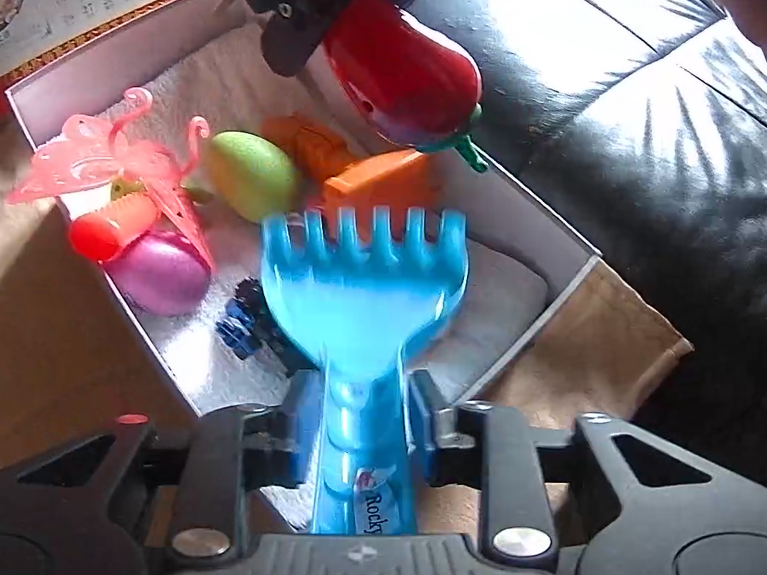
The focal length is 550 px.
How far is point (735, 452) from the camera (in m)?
0.296
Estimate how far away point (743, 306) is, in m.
0.310
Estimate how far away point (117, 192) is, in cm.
28.9
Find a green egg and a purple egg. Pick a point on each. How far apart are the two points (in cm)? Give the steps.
Green egg: at (252, 175), depth ~ 32.8 cm
Purple egg: at (159, 270), depth ~ 28.6 cm
Difference in the image plane ~ 7.3 cm
Depth difference = 32.8 - 28.6 = 4.2 cm
Straight-line distance = sqrt(difference in the image plane**2 + depth difference**2) = sqrt(7.3**2 + 4.2**2) = 8.4 cm
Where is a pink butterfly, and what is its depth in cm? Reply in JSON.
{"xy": [94, 151], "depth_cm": 28.3}
